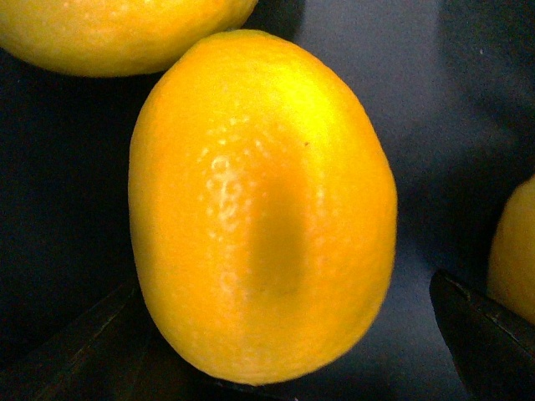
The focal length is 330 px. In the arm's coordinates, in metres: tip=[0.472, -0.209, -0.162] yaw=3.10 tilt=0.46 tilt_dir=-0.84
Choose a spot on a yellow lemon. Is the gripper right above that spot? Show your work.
Yellow lemon: pixel (262, 198)
Spot straight below the gripper: (293, 279)
Error right in the image ≈ 0.003 m
Error up in the image ≈ 0.031 m
Image right, in the arm's axes = (cos(yaw), sin(yaw)) = (cos(3.10), sin(3.10)) = (-0.999, 0.042)
Image up, in the arm's axes = (-sin(yaw), cos(yaw)) = (-0.042, -0.999)
Move = error right × image right + error up × image up = 0.003 × (-0.999, 0.042) + 0.031 × (-0.042, -0.999) = (-0.004, -0.031) m
Target = tip + move = (0.472, -0.209) + (-0.004, -0.031) = (0.468, -0.240) m
Distance to move = √((-0.004)² + (-0.031)²) = 0.031 m
Lined up (within 0.02 m)? 0.031 ≥ 0.02, so no
